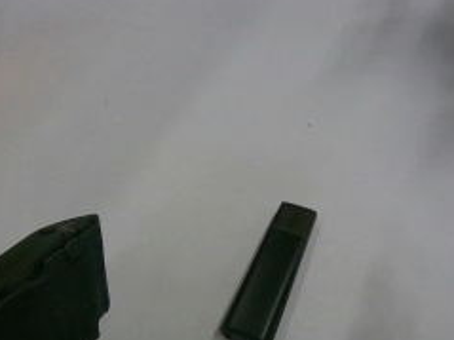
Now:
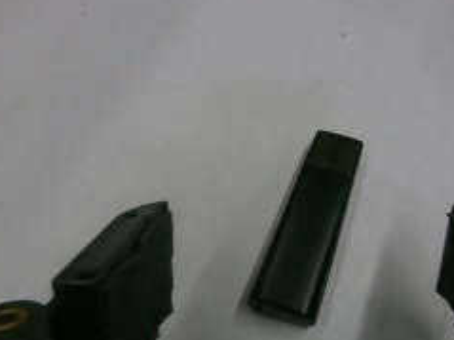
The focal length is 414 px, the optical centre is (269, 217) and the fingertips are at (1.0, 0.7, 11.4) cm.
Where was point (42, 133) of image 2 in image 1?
[67, 198]
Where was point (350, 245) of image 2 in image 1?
[303, 291]
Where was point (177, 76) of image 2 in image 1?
[177, 156]
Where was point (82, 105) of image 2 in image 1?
[100, 176]
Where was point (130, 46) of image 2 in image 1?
[140, 130]
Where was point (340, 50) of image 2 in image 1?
[308, 136]
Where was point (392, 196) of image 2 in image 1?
[338, 254]
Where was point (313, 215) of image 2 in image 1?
[273, 266]
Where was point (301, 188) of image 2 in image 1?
[266, 246]
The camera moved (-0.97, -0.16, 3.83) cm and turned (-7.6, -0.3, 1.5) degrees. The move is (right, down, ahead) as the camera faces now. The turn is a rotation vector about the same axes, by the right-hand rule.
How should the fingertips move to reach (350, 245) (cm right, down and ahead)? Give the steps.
Same point in image 1: (303, 291)
Lens distortion: small
Corrected for the turn = (303, 291) rotated by (7.6, 0.3, -1.5) degrees = (306, 234)
Parallax in x = 306 - 350 = -44 px
Pixels from centre = 306 - 269 = 37 px
Depth = (focal length · move right - pixels from centre · move ahead) / parallax = (414 · (-0.97) - 37 · 3.83) / (-44) = (-401.58 - 141.71) / (-44) = -543.29 / (-44) = 12.3 cm
Right of the camera = (x - centre x) · depth / focal length = (350 - 269) · 12.3 / 414 = 2.4 cm
Down from the camera = (y - centre y) · depth / focal length = (245 - 217) · 12.3 / 414 = 0.8 cm
Offset = (right, down, depth) - fingertips = (2.4, 0.8, 12.3) - (1.0, 0.7, 11.4) = (1.4, 0.1, 0.9) cm
Between the fingers? maybe
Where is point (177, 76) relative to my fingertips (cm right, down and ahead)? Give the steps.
Same point in image 1: (177, 156)
Lens distortion: small
Corrected for the turn = (177, 156) rotated by (7.6, 0.3, -1.5) degrees = (174, 101)
Parallax in y = 101 - 76 = 25 px
Pixels from centre = 101 - 217 = -116 px
Depth = (focal length · move down - pixels from centre · move ahead) / parallax = (414 · (-0.16) - (-116) · 3.83) / 25 = (-66.24 - (-444.28)) / 25 = 378.04 / 25 = 15.1 cm
Right of the camera = (x - centre x) · depth / focal length = (177 - 269) · 15.1 / 414 = -3.4 cm
Down from the camera = (y - centre y) · depth / focal length = (76 - 217) · 15.1 / 414 = -5.1 cm
Offset = (right, down, depth) - fingertips = (-3.4, -5.1, 15.1) - (1.0, 0.7, 11.4) = (-4.4, -5.8, 3.7) cm
Between the fingers? no
